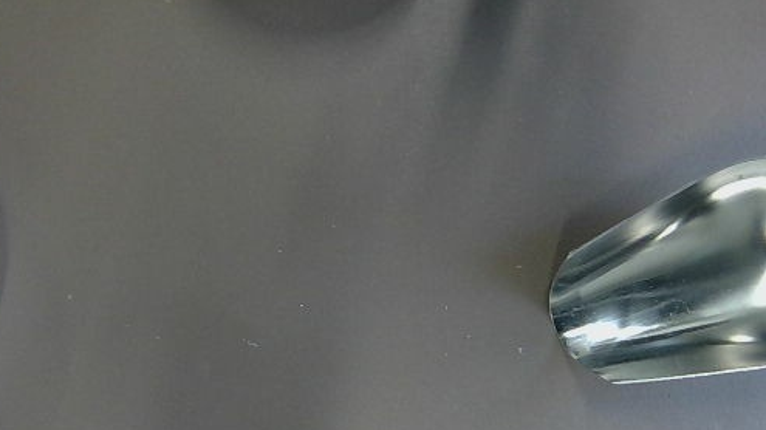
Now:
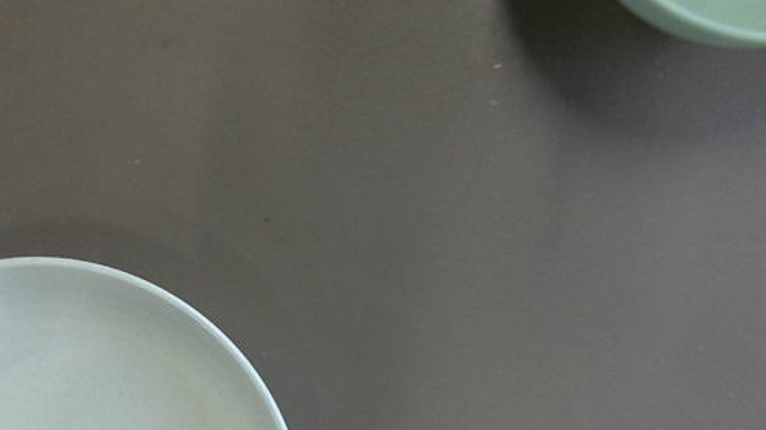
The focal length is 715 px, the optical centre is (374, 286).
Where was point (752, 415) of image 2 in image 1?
[348, 243]
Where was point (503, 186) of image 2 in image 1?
[169, 62]
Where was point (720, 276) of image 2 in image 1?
[327, 137]
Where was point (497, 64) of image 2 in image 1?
out of view
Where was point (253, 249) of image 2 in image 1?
out of view
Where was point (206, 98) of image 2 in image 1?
out of view
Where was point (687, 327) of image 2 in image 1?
[301, 173]
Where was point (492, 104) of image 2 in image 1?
[164, 2]
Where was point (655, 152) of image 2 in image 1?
[283, 44]
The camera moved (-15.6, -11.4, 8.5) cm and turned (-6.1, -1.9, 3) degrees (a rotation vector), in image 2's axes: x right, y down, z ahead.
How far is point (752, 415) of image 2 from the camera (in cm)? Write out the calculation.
Match in image 1: (348, 243)
Lens distortion: small
With the camera's turn undone = (348, 243) rotated by (6.1, 1.9, -3) degrees = (367, 167)
Parallax in x = 367 - 752 = -385 px
Pixels from centre = 367 - 374 = -7 px
Depth = (focal length * move right - pixels from centre * move ahead) / parallax = (715 * (-15.6) - (-7) * 8.5) / (-385) = (-11154 - (-59.5)) / (-385) = -11094.5 / (-385) = 28.8 cm
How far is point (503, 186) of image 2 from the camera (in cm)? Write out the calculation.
Match in image 1: (169, 62)
Lens distortion: small
With the camera's turn undone = (169, 62) rotated by (6.1, 1.9, -3) degrees = (173, -11)
Parallax in x = 173 - 503 = -330 px
Pixels from centre = 173 - 374 = -201 px
Depth = (focal length * move right - pixels from centre * move ahead) / parallax = (715 * (-15.6) - (-201) * 8.5) / (-330) = (-11154 - (-1708.5)) / (-330) = -9445.5 / (-330) = 28.6 cm
